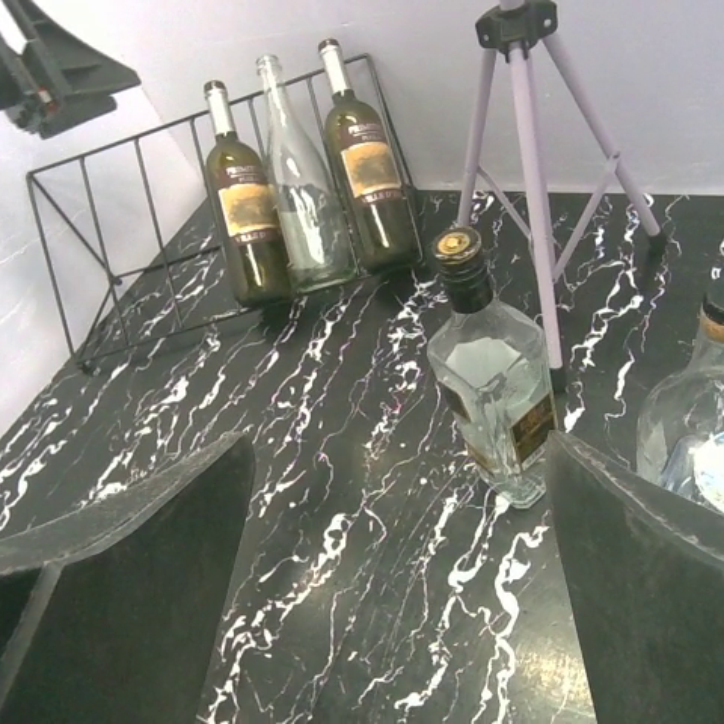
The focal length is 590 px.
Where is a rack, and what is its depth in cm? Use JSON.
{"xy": [156, 309], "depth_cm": 87.5}
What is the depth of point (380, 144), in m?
0.72
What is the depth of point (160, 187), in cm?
101.8
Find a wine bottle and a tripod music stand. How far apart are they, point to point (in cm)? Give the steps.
Wine bottle: pixel (257, 263), depth ≈ 73.9 cm
Tripod music stand: pixel (515, 26), depth ≈ 44.0 cm
Gap across the image ≈ 29.5 cm
Depth gap = 73.9 - 44.0 = 29.9 cm
Total distance = √(gap across the image² + depth gap²) = √(29.5² + 29.9²) = 42.0 cm
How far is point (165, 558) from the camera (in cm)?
9.4
